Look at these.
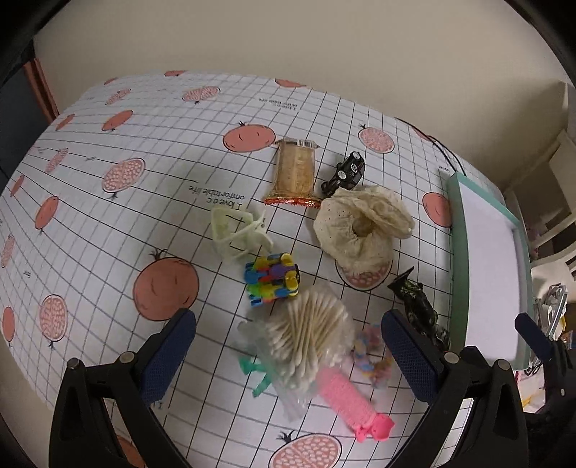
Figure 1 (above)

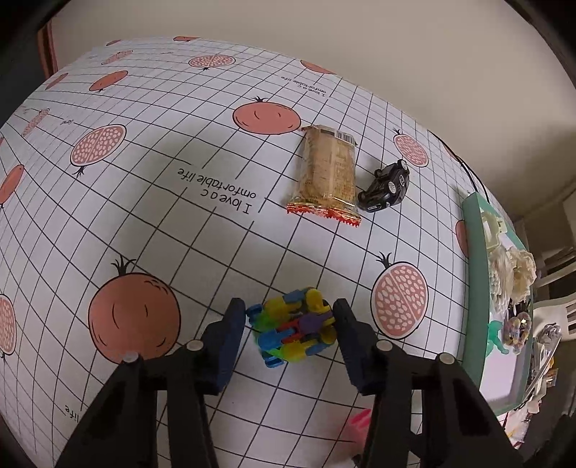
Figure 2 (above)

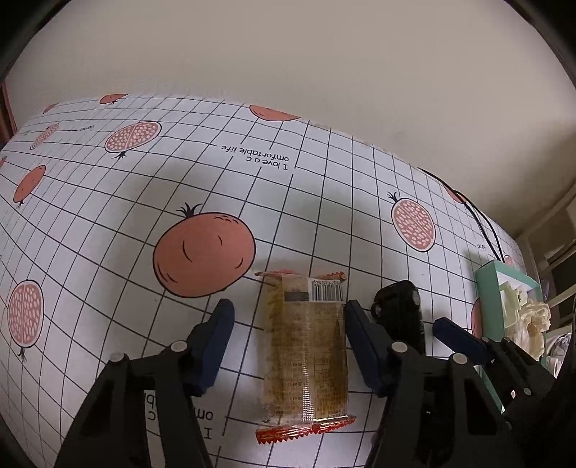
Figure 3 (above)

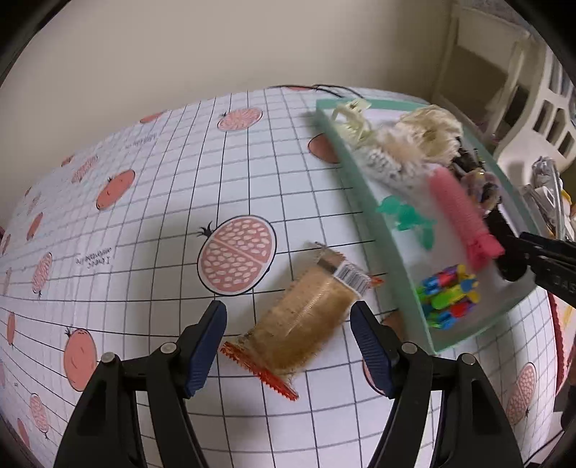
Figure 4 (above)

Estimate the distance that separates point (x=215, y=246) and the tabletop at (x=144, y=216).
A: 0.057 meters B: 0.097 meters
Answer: B
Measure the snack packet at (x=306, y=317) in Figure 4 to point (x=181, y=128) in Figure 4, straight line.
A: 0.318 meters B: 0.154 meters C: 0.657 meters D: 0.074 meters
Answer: A
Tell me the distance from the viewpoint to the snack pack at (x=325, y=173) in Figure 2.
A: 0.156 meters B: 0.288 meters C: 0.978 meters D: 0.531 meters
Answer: A
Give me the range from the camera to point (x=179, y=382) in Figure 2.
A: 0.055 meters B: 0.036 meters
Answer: A
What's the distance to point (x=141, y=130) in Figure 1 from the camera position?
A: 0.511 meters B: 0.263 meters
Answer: B
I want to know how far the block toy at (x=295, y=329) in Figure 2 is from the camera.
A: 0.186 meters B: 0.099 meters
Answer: B
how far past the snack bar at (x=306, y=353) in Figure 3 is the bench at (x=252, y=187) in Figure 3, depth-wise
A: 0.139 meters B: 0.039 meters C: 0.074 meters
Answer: C
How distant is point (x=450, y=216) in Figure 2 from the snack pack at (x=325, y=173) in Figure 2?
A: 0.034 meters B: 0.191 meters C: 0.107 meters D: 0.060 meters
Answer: B
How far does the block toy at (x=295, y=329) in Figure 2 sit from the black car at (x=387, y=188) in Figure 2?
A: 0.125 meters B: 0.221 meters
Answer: A
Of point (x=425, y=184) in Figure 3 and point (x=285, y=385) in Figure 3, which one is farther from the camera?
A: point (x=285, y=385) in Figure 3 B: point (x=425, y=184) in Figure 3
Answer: B
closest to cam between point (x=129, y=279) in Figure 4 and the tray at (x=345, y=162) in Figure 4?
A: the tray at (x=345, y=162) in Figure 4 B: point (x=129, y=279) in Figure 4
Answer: B
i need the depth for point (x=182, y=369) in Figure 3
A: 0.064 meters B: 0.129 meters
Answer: A
